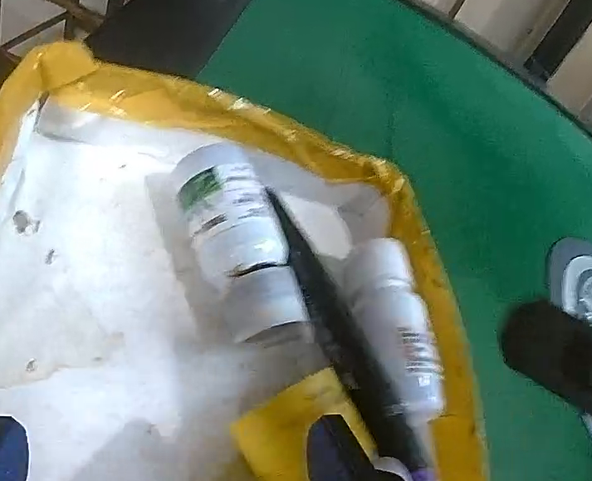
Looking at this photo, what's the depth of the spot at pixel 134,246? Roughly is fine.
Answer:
approx. 19 centimetres
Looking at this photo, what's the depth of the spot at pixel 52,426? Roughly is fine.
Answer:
approx. 14 centimetres
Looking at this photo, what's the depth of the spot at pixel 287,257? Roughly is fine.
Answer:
approx. 19 centimetres
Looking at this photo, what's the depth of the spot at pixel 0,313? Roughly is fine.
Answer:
approx. 15 centimetres
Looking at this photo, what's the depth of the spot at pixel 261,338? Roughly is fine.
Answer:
approx. 18 centimetres
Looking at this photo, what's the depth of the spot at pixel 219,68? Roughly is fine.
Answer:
approx. 31 centimetres
